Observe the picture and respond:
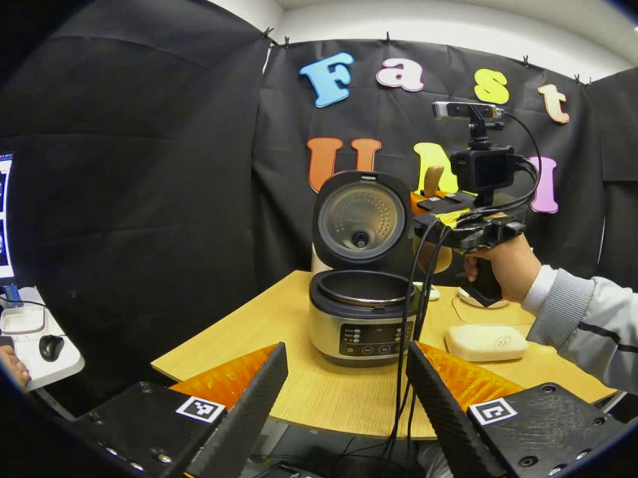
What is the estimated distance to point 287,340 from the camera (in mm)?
509

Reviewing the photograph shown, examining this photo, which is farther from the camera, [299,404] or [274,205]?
[274,205]

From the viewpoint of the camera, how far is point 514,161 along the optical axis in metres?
0.21

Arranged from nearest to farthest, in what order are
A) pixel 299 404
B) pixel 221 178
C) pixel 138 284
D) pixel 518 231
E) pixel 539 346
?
pixel 518 231
pixel 299 404
pixel 539 346
pixel 138 284
pixel 221 178

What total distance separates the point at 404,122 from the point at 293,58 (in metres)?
0.68

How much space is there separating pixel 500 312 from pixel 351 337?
533 millimetres

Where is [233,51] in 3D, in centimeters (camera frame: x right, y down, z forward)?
(-42.2, -91.6, 80.4)

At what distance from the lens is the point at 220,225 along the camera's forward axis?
3.200ft

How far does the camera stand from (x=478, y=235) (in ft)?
0.76

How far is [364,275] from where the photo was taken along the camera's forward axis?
22.70 inches

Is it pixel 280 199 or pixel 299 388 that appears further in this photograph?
pixel 280 199

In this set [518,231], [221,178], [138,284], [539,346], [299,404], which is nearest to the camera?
[518,231]

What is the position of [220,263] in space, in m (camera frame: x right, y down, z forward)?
(-0.401, 0.113, 0.991)

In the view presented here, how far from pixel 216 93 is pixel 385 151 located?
755 millimetres

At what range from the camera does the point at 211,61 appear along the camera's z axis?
74.2 centimetres

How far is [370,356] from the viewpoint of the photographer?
1.321 feet

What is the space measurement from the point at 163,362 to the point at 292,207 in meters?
0.83

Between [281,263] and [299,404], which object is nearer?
[299,404]

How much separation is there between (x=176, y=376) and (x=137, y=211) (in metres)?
0.61

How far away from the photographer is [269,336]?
0.51m

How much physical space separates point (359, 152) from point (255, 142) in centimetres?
45.8

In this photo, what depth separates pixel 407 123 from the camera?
0.95 m

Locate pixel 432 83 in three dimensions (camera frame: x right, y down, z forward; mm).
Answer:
(476, -794, 877)
